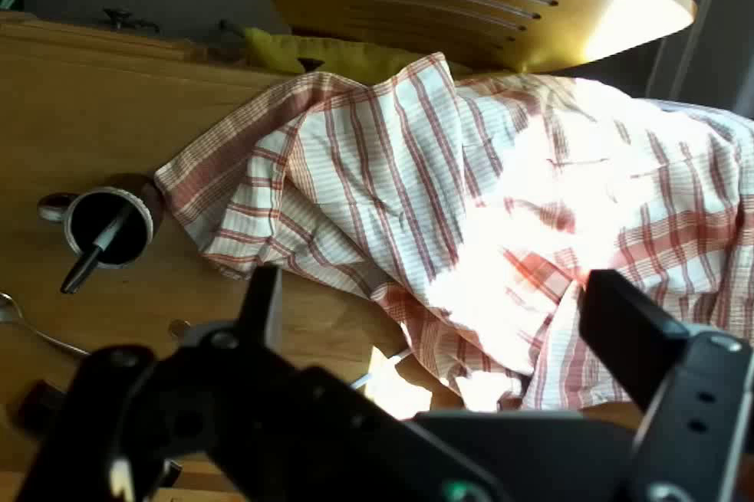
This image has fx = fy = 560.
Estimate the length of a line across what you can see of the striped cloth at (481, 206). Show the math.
Real size ≈ 34.8 cm
Endpoints: (450, 386), (504, 77)
Size in the image = √((504 - 450)² + (386 - 77)²) = 314 px
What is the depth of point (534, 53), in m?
0.60
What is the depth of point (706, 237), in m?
0.61
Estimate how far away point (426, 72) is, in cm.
54.0
